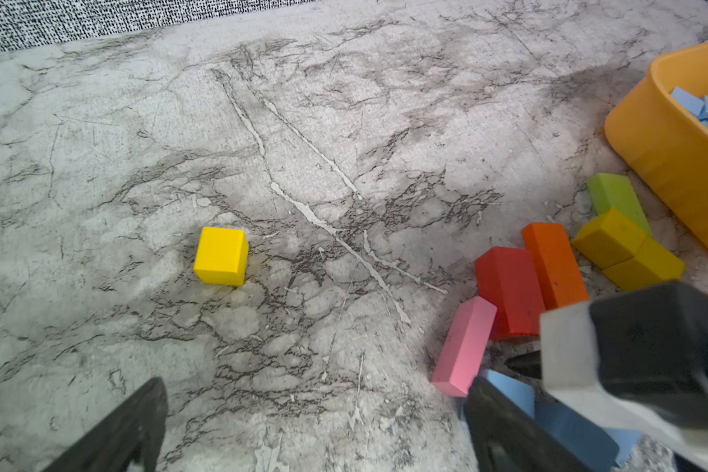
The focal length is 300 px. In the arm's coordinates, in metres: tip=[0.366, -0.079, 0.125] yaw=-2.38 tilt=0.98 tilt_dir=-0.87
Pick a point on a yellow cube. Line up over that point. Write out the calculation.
Yellow cube: pixel (609, 240)
Where the gripper would land: (295, 394)
Offset right in the picture: about 0.240 m
Offset up in the picture: about 0.099 m
Picture right, in the arm's axes = (cos(yaw), sin(yaw)) = (cos(-2.38), sin(-2.38)) = (-0.724, -0.690)
Picture up, in the arm's axes = (-sin(yaw), cos(yaw)) = (0.690, -0.724)
Move = offset right * picture right + offset up * picture up = 0.240 * (-0.724, -0.690) + 0.099 * (0.690, -0.724) = (-0.105, -0.237) m
New position = tip + move = (0.366, -0.079) + (-0.105, -0.237) = (0.261, -0.316) m
Length of the move = sqrt((-0.105)^2 + (-0.237)^2) = 0.259 m
Lined up to begin with (within 0.02 m)? 0.259 >= 0.02, so no
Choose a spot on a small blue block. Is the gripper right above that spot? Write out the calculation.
Small blue block: pixel (582, 437)
Where the gripper would land: (295, 394)
Offset right in the picture: about 0.163 m
Offset up in the picture: about -0.020 m
Picture right, in the arm's axes = (cos(yaw), sin(yaw)) = (cos(-2.38), sin(-2.38)) = (-0.724, -0.690)
Picture up, in the arm's axes = (-sin(yaw), cos(yaw)) = (0.690, -0.724)
Move = offset right * picture right + offset up * picture up = 0.163 * (-0.724, -0.690) + (-0.020) * (0.690, -0.724) = (-0.132, -0.098) m
New position = tip + move = (0.366, -0.079) + (-0.132, -0.098) = (0.234, -0.177) m
Length of the move = sqrt((-0.132)^2 + (-0.098)^2) = 0.164 m
Lined up (within 0.02 m)? 0.164 >= 0.02, so no
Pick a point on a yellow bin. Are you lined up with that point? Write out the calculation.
Yellow bin: pixel (664, 142)
Where the gripper would land: (295, 394)
Offset right in the picture: about 0.318 m
Offset up in the picture: about 0.183 m
Picture right, in the arm's axes = (cos(yaw), sin(yaw)) = (cos(-2.38), sin(-2.38)) = (-0.724, -0.690)
Picture up, in the arm's axes = (-sin(yaw), cos(yaw)) = (0.690, -0.724)
Move = offset right * picture right + offset up * picture up = 0.318 * (-0.724, -0.690) + 0.183 * (0.690, -0.724) = (-0.104, -0.352) m
New position = tip + move = (0.366, -0.079) + (-0.104, -0.352) = (0.262, -0.431) m
Length of the move = sqrt((-0.104)^2 + (-0.352)^2) = 0.367 m
Lined up (within 0.02 m)? 0.367 >= 0.02, so no
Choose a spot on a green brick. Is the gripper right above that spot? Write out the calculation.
Green brick: pixel (613, 193)
Where the gripper would land: (295, 394)
Offset right in the picture: about 0.278 m
Offset up in the picture: about 0.148 m
Picture right, in the arm's axes = (cos(yaw), sin(yaw)) = (cos(-2.38), sin(-2.38)) = (-0.724, -0.690)
Picture up, in the arm's axes = (-sin(yaw), cos(yaw)) = (0.690, -0.724)
Move = offset right * picture right + offset up * picture up = 0.278 * (-0.724, -0.690) + 0.148 * (0.690, -0.724) = (-0.099, -0.299) m
New position = tip + move = (0.366, -0.079) + (-0.099, -0.299) = (0.267, -0.378) m
Length of the move = sqrt((-0.099)^2 + (-0.299)^2) = 0.315 m
Lined up (within 0.02 m)? 0.315 >= 0.02, so no
